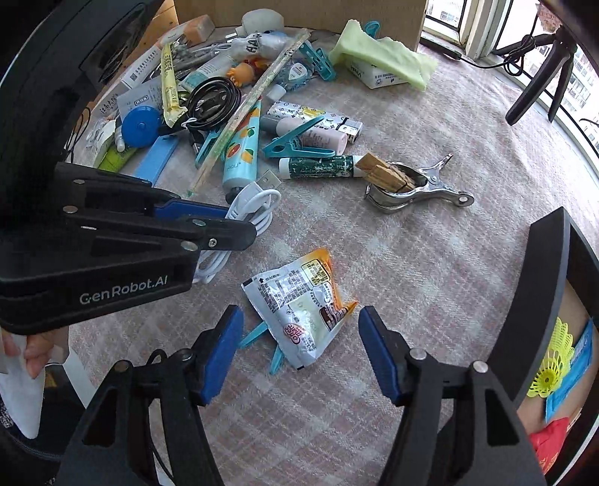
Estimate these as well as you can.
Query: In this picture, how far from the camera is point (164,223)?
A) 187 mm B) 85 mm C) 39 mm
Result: B)
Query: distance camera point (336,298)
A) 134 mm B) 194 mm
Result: A)
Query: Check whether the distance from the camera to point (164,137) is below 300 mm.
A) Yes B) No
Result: A)
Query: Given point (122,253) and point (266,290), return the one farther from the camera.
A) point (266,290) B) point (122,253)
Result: A)
